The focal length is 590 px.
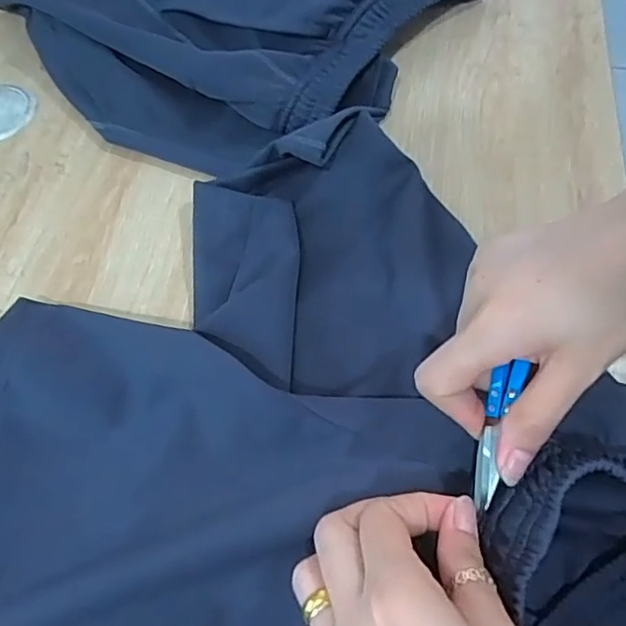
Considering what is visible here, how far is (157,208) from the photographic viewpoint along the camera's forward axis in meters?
0.420

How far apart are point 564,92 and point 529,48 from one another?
0.176ft

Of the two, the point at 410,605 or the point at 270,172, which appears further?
the point at 270,172

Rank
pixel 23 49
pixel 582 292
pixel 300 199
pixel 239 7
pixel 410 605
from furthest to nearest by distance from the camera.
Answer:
pixel 23 49, pixel 239 7, pixel 300 199, pixel 582 292, pixel 410 605

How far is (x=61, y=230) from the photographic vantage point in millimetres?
417

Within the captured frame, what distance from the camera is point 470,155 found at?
427 millimetres

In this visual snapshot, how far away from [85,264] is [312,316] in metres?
0.163

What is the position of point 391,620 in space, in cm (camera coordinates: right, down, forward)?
(2.6, 10.0, 20.5)

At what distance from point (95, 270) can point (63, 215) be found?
0.059 m

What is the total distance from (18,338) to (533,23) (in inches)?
18.79

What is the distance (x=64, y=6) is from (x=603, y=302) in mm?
449

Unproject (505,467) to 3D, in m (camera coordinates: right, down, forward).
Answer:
(0.081, 0.064, 0.255)

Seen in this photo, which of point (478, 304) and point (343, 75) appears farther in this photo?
point (343, 75)

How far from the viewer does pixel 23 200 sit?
432 mm

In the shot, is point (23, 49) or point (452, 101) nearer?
point (452, 101)

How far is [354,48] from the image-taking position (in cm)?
43.4

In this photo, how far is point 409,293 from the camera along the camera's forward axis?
361 millimetres

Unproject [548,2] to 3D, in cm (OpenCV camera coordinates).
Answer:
(21.5, -28.4, 51.0)

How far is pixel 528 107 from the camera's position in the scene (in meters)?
0.451

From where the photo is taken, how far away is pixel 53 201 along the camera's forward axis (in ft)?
1.411

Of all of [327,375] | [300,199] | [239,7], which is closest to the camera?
[327,375]

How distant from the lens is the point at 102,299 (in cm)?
38.9

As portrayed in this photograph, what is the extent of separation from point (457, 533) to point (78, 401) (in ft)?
0.717
